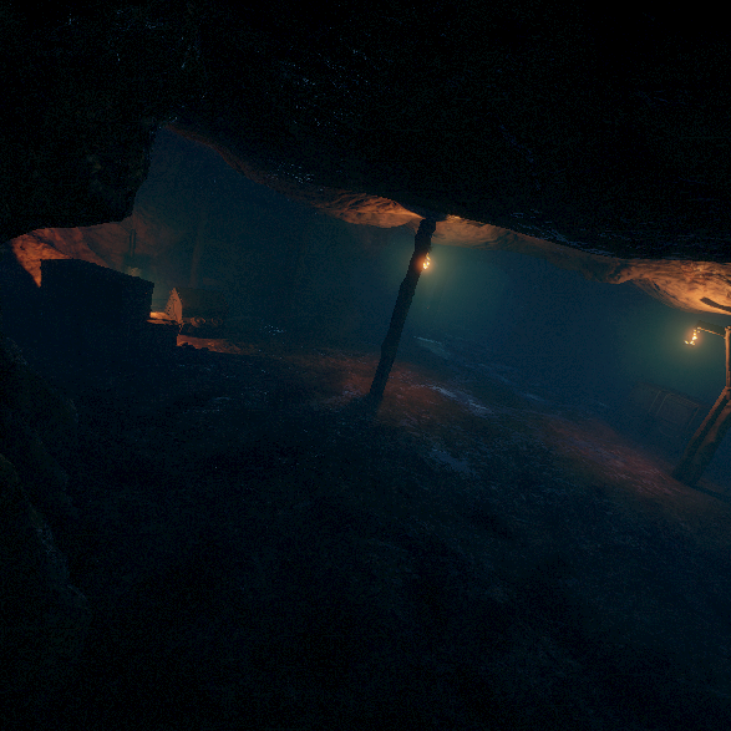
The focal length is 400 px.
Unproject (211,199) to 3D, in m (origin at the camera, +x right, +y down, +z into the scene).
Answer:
(-5.14, -5.50, 13.19)

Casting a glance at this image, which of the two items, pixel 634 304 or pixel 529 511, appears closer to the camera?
pixel 529 511

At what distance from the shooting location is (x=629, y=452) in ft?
40.4

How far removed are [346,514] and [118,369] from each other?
19.9 feet

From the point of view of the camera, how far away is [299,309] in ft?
51.4

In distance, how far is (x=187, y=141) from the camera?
1128 cm

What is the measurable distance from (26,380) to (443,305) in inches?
1047

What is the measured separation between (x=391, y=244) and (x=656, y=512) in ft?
42.3

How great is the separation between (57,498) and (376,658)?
3.81 m

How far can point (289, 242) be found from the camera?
46.1ft

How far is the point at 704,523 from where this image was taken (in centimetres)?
924

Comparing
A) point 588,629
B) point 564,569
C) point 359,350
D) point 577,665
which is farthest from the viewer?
point 359,350

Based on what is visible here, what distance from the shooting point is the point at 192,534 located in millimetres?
4813

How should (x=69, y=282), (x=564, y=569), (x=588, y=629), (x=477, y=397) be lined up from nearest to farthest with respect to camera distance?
(x=588, y=629)
(x=564, y=569)
(x=69, y=282)
(x=477, y=397)

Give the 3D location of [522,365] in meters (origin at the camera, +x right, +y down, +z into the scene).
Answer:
(7.61, 0.01, 19.66)

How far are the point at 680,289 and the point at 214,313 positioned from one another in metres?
13.0

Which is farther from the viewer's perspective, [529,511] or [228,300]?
[228,300]

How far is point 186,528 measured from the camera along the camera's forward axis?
4869 mm

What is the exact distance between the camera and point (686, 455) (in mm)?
11185

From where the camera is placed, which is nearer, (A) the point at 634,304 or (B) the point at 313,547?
(B) the point at 313,547

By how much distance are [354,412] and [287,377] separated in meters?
2.16

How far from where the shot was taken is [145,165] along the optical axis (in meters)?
3.82

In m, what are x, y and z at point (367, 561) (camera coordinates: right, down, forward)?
(0.03, 2.54, 5.12)
